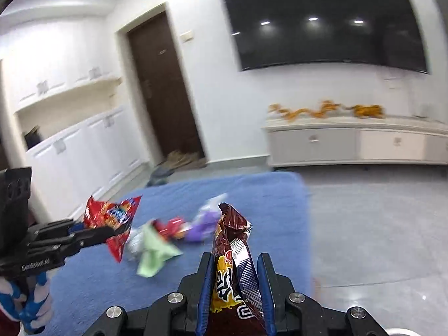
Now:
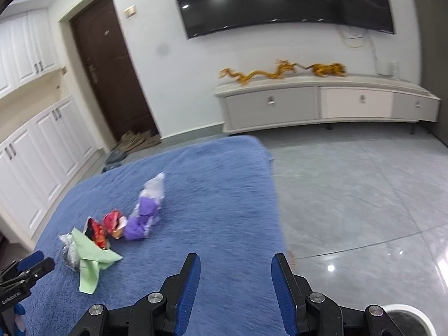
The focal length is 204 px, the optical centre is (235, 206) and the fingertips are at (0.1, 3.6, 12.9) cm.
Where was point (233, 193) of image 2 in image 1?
[276, 218]
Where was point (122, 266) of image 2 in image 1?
[180, 260]
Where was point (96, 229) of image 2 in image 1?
[161, 228]
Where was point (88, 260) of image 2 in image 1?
[153, 250]
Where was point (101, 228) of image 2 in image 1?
[165, 228]
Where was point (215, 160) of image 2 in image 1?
[263, 189]
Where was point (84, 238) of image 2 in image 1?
[152, 232]
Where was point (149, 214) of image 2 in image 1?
[210, 223]
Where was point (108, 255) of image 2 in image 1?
[170, 249]
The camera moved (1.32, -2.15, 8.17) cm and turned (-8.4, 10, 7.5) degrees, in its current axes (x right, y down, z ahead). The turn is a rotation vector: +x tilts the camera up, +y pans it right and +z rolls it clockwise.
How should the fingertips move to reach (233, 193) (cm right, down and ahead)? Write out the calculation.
Same point in image 1: (276, 218)
Lens distortion: small
With the camera's turn undone = (276, 218) rotated by (8.4, -10, -7.5) degrees = (239, 185)
Shift in y = 185 − 193 = -8 px, too small to triangulate
Estimated depth ≈ 28.9 cm
Right of the camera = (x − centre x) × depth ÷ focal length = (233 − 235) × 28.9 ÷ 204 = -0.3 cm
Down from the camera = (y − centre y) × depth ÷ focal length = (193 − 206) × 28.9 ÷ 204 = -1.8 cm
From the fingertips = (right, down, depth) − fingertips = (-0.3, -1.8, 28.9) − (0.1, 3.6, 12.9) = (-0.4, -5.4, 16.0) cm
Would closing now pinch that exact spot? no
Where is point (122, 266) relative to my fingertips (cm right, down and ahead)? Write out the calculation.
Same point in image 1: (180, 260)
Lens distortion: too large to triangulate
Estimated depth ≈ 23.6 cm
Right of the camera ≈ -15.2 cm
Down from the camera ≈ 8.0 cm
From the fingertips = (right, down, depth) − fingertips = (-15.2, 8.0, 23.6) − (0.1, 3.6, 12.9) = (-15.3, 4.4, 10.7) cm
Would closing now pinch that exact spot? no
